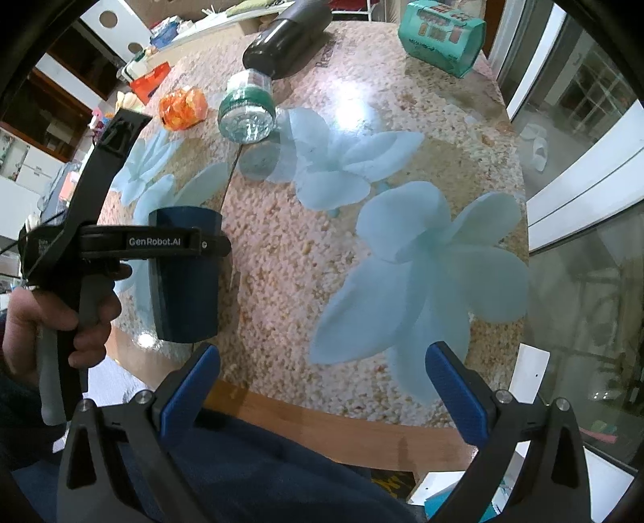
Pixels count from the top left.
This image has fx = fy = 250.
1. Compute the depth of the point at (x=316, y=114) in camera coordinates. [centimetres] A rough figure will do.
~23 cm
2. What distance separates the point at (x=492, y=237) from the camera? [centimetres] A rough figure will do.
~18 cm
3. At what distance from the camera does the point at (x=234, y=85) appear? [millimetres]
~185 mm
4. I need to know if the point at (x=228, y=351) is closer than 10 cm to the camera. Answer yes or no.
no
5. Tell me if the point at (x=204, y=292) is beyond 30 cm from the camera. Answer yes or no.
no
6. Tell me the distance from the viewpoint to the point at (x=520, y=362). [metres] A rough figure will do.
~0.17 m
